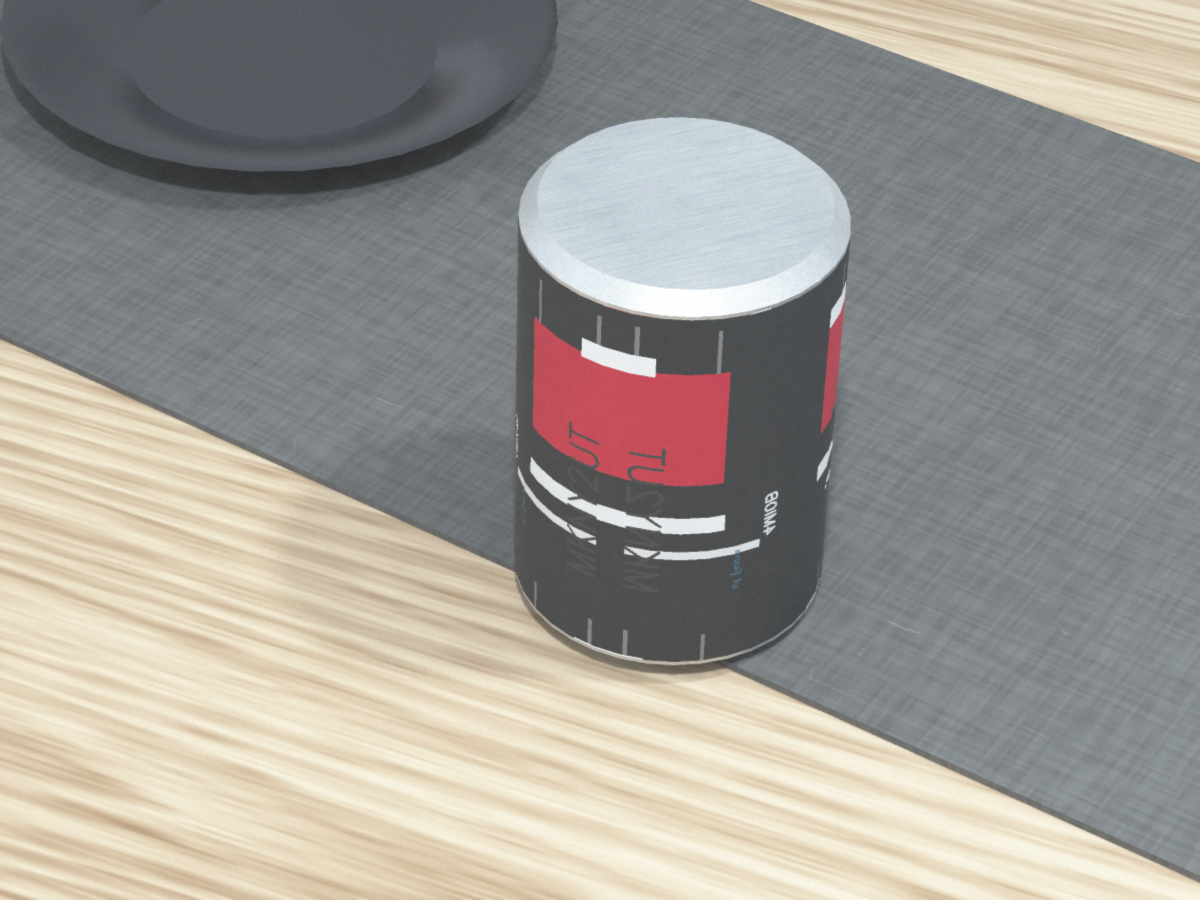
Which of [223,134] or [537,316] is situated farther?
[223,134]

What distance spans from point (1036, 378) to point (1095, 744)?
0.445 feet

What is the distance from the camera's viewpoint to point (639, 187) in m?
0.76

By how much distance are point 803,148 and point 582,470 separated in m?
0.23

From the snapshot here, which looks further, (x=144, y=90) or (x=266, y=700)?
(x=144, y=90)

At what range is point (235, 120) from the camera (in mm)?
967

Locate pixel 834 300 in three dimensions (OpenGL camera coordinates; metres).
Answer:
(0.052, 0.033, -0.757)

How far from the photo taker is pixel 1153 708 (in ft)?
2.62

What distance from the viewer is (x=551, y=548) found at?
0.79 metres

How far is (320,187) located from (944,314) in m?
0.18

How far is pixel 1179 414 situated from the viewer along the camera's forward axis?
2.894ft

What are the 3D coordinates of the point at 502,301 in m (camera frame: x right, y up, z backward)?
(-0.026, 0.040, -0.912)

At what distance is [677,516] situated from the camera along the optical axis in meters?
0.77

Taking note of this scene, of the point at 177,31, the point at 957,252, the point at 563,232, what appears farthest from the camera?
the point at 177,31

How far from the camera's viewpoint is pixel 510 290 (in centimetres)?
91.6

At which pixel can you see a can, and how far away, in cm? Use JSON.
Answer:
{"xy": [676, 387], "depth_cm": 74.6}

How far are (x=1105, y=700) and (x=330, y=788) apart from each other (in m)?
0.18

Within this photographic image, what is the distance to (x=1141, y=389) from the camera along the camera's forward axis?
2.919 feet
